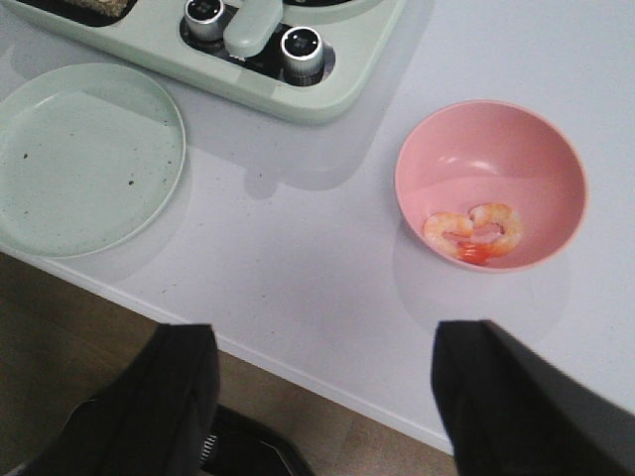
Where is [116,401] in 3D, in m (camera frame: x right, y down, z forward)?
(-0.034, 0.030, 0.085)

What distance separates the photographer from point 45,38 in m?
0.484

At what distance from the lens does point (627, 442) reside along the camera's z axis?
6.9cm

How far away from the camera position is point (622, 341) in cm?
36.5

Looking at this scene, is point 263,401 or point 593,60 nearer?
point 593,60

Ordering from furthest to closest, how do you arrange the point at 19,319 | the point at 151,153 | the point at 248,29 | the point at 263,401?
1. the point at 19,319
2. the point at 263,401
3. the point at 151,153
4. the point at 248,29

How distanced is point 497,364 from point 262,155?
0.356 metres

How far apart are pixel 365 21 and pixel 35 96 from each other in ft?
0.990

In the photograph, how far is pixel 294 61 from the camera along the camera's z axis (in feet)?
1.213

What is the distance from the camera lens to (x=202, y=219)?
411 mm

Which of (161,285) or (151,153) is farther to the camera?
(151,153)

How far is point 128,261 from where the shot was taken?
1.315 ft

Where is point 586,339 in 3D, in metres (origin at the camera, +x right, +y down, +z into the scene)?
(0.203, 0.084, 0.367)

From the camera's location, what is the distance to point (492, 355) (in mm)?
97

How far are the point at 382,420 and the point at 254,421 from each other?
80.7 centimetres

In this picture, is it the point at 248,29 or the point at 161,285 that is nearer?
the point at 248,29

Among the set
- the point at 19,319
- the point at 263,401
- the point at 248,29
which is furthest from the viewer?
the point at 19,319

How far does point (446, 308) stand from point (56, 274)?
316mm

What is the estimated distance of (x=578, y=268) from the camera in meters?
0.385

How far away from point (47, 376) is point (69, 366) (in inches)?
2.30

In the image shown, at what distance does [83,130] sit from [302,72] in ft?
0.685

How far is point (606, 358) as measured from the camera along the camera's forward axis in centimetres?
36.2

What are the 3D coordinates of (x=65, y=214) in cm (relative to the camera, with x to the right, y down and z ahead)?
(-20.8, -1.0, 41.3)
